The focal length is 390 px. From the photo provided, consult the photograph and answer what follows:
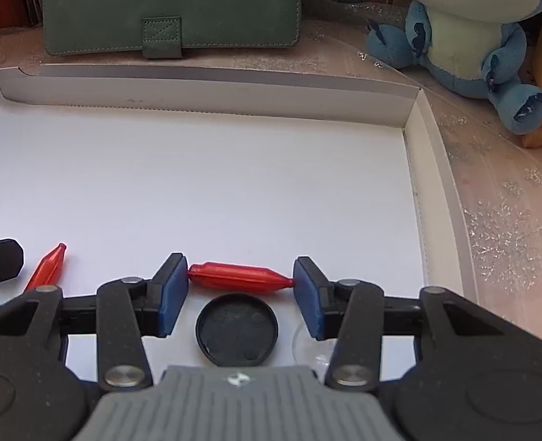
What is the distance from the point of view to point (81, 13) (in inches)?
10.07

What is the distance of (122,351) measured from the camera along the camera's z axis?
65 millimetres

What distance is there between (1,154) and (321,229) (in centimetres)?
20.9

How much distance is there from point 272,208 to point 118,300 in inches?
4.95

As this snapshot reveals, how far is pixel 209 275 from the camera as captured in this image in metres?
0.169

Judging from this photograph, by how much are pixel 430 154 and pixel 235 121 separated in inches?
4.65

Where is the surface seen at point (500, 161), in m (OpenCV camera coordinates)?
(0.159, -0.035, 0.233)

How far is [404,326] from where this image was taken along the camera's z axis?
9.1 cm

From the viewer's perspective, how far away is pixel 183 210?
0.199 m

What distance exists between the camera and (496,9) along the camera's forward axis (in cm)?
19.0

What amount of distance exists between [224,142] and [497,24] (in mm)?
201

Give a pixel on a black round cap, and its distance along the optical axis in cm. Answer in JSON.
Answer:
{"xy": [237, 331], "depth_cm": 16.1}

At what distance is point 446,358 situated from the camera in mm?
62

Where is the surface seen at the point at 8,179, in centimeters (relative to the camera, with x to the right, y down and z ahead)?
(-16.2, -2.1, 20.3)

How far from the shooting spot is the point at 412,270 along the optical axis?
18.4 centimetres

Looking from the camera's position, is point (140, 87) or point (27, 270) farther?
point (140, 87)

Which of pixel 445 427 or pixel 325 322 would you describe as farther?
pixel 325 322

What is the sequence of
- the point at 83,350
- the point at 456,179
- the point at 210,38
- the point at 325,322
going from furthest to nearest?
the point at 210,38 > the point at 456,179 > the point at 83,350 > the point at 325,322
